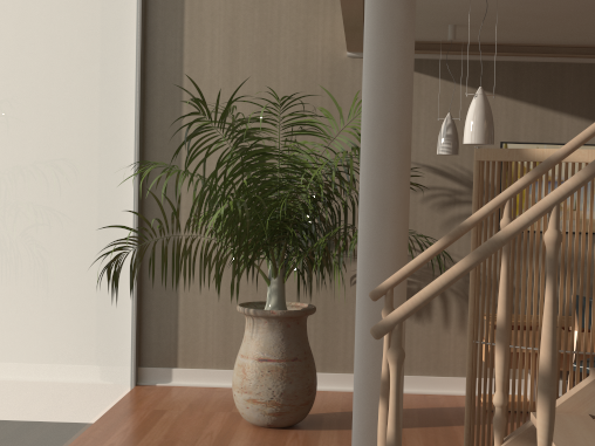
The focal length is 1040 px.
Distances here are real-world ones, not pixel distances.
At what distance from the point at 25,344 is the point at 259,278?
2.62 metres

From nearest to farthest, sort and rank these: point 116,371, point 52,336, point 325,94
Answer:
point 52,336 → point 116,371 → point 325,94

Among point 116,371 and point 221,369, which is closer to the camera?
point 116,371

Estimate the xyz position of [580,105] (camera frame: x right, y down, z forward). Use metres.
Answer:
(1.99, -0.82, 7.23)

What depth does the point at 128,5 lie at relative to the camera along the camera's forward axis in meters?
6.97

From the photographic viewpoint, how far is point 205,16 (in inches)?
290

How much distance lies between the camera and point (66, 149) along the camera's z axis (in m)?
5.62

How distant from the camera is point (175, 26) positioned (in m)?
7.39

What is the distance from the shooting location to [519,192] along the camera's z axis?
3.73m

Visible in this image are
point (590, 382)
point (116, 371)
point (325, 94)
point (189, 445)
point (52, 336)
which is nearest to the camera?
point (590, 382)

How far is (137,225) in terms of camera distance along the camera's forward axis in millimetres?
7364

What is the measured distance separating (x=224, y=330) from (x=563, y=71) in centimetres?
302

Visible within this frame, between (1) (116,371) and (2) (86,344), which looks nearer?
(2) (86,344)

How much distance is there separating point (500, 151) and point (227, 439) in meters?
2.70

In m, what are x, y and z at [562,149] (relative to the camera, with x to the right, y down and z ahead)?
(0.96, -0.27, 3.71)

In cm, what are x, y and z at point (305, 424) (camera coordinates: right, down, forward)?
(5, 124, 635)

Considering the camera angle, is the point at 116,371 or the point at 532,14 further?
the point at 116,371

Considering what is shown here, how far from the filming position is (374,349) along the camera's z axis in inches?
159

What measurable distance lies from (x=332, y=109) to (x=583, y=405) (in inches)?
157

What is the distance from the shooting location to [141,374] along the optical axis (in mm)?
7495

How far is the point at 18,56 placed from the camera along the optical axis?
4828 millimetres

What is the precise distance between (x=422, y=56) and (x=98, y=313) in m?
2.84

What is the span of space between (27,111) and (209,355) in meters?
2.97
